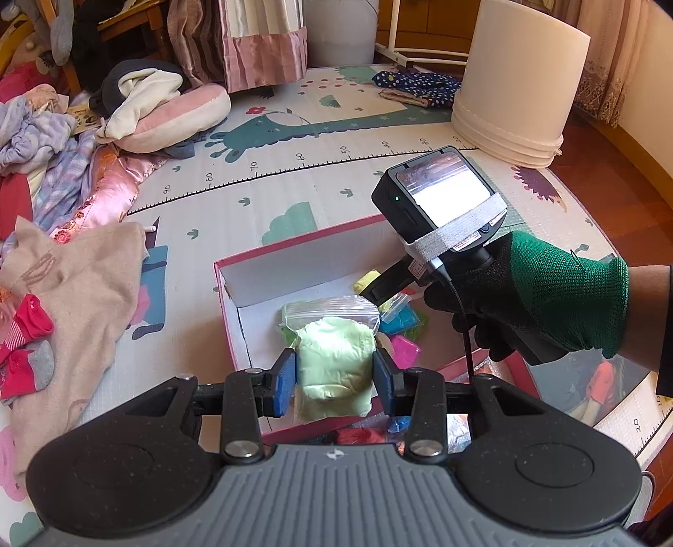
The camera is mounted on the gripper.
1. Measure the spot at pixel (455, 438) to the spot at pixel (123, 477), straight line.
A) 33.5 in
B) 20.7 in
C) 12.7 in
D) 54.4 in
C
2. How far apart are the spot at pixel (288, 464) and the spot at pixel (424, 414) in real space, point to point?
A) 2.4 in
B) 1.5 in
B
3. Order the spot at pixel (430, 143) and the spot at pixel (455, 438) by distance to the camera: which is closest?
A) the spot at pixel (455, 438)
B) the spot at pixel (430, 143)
A
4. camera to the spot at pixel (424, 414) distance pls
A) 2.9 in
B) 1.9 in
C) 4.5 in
A
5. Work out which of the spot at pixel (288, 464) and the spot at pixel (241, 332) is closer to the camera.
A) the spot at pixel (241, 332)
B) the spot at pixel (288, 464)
B
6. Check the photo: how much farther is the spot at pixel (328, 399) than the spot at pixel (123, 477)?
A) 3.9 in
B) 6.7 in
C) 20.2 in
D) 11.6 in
A
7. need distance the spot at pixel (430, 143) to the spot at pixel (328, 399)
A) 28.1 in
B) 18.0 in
A
